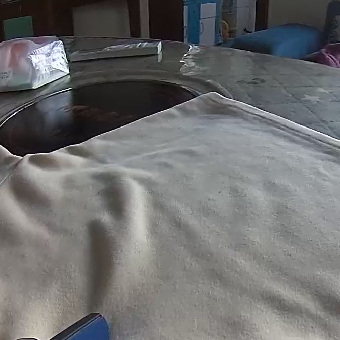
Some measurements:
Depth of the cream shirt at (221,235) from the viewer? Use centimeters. 19.9cm from the camera.
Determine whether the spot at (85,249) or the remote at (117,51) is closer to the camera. The spot at (85,249), I think.
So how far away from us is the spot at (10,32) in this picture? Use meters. The depth is 3.407m.
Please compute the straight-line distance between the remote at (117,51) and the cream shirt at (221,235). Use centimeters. Estimated: 49.4cm.
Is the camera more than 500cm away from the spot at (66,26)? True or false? false
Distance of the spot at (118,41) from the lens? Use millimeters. About 755mm from the camera.
